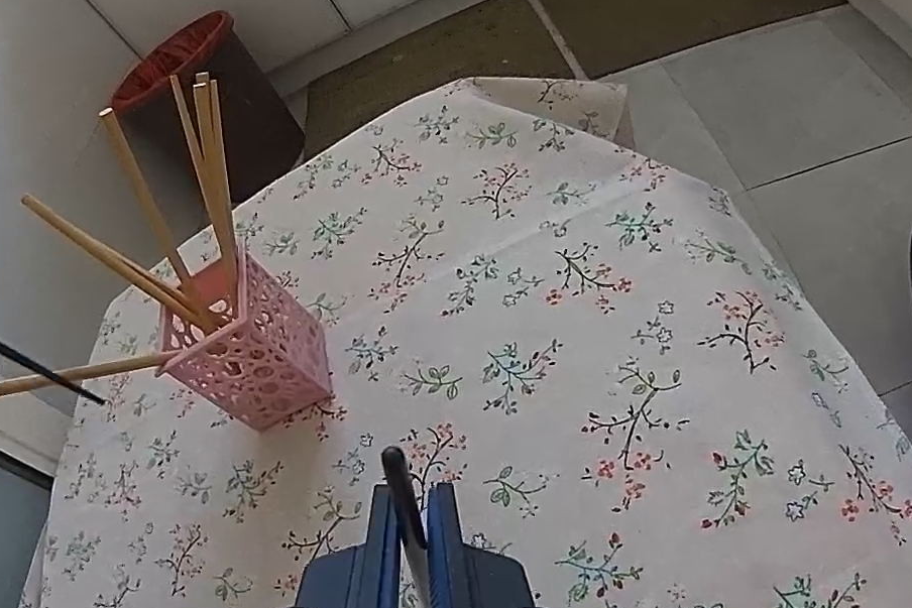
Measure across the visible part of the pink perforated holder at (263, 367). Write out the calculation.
True span ≈ 9.2 cm
Edges: (204, 396), (296, 299)
Span in pixels = √((296 − 204)² + (396 − 299)²) = 134 px
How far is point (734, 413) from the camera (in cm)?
29.0
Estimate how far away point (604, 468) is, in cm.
31.1
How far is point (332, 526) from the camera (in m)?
0.37
